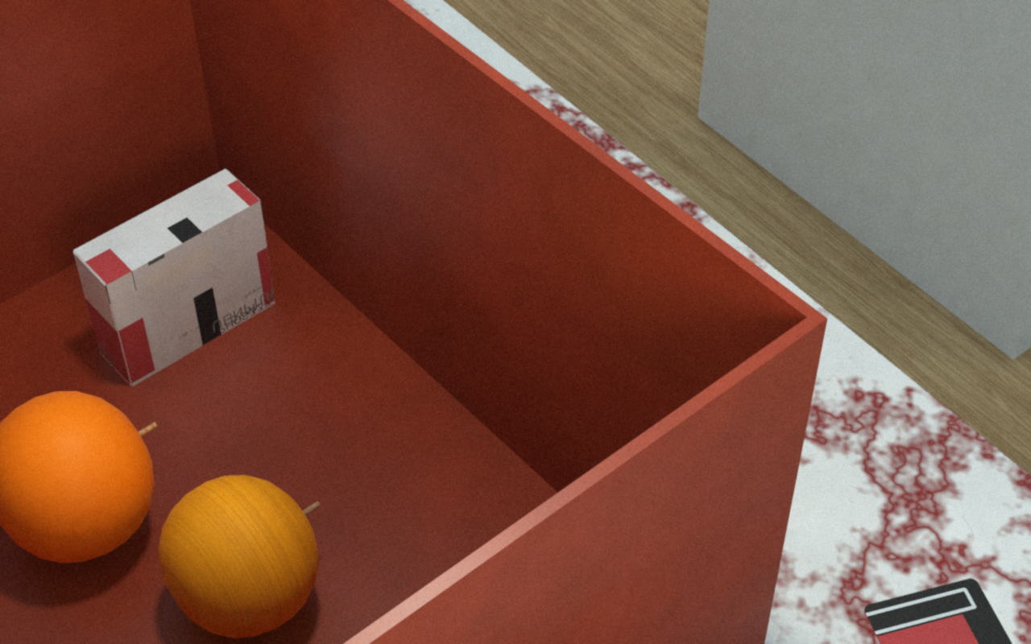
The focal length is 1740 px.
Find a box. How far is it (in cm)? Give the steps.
Location: (176, 276)
Endpoints: (92, 324), (264, 231)
Span in the image = √((264 − 92)² + (324 − 231)²) = 196 px
Real span ≈ 9.2 cm
Distance = focal length × real span ÷ span in the image = 1740 × 9.2 ÷ 196 = 81.7 cm
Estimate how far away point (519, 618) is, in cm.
54.9
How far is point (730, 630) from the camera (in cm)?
68.6
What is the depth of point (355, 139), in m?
0.78
